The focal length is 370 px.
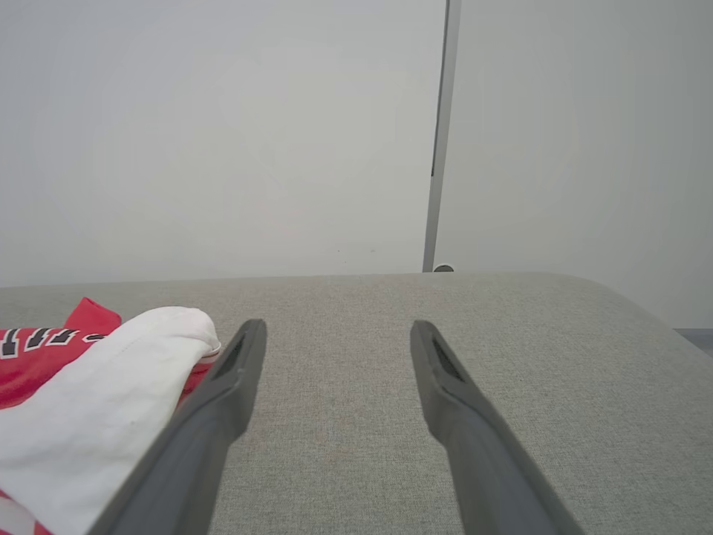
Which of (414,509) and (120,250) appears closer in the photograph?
(414,509)

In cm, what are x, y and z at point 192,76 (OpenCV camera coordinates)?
(-25.5, -29.7, 54.8)

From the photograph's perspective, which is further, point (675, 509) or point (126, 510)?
point (675, 509)

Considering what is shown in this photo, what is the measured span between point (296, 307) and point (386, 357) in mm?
117

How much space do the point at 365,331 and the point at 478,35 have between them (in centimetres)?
49.6

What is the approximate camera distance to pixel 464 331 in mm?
359

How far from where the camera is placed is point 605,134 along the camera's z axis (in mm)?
638

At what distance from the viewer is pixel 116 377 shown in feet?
0.630

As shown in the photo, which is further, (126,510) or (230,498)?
(230,498)

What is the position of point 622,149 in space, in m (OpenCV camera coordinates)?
(0.460, -0.204, 0.651)

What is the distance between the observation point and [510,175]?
25.98 inches

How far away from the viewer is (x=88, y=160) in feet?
1.948

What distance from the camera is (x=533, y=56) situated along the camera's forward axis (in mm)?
577

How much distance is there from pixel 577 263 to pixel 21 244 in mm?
1096

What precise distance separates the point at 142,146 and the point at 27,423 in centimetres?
54.1

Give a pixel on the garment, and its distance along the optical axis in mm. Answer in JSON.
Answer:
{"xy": [7, 386], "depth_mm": 196}

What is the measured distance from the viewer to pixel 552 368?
31.5 cm

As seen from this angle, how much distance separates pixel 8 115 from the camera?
0.551 meters
